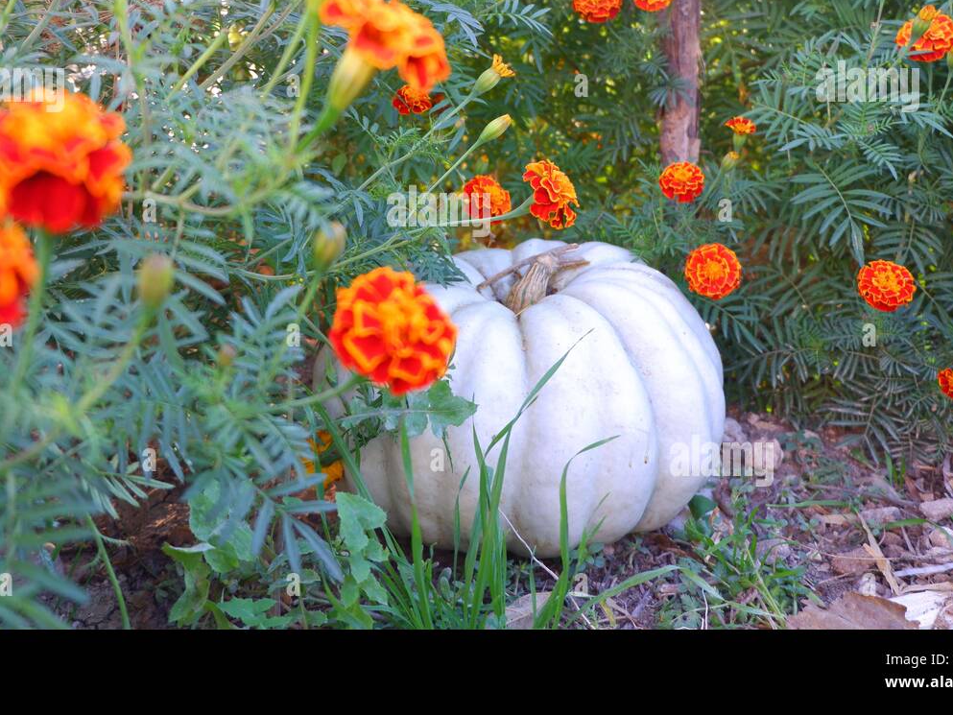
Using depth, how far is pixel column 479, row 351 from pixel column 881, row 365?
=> 30.8 centimetres
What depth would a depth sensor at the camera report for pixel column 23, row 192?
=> 40.2 centimetres
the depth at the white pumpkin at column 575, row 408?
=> 72.1 centimetres
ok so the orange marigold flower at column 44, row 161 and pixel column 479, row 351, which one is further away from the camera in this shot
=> pixel column 479, row 351
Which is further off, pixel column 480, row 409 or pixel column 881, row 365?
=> pixel column 881, row 365
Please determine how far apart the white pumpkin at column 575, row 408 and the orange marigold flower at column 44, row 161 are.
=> 39.8 centimetres
